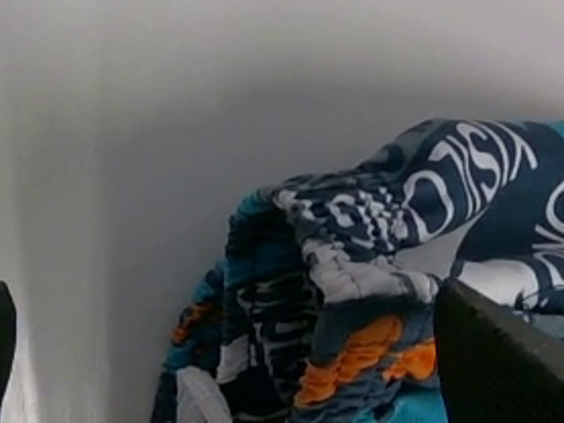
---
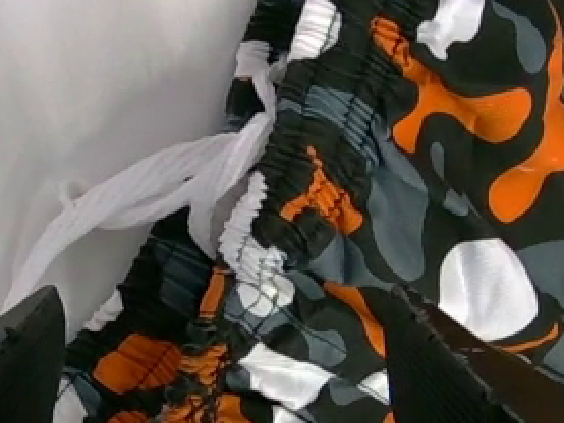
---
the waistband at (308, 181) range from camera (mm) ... 170
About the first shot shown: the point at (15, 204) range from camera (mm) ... 181
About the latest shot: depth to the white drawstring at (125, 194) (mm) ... 169
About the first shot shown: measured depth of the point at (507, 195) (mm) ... 206
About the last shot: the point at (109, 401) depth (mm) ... 188
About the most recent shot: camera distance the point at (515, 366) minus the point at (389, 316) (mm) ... -43
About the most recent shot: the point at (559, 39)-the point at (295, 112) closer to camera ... point at (295, 112)
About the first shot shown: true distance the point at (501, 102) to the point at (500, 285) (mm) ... 118
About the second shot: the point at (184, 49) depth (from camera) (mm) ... 192
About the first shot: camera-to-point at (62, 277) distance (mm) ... 190
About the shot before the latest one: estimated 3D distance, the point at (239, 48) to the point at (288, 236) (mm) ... 60
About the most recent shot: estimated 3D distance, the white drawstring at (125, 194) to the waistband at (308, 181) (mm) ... 39
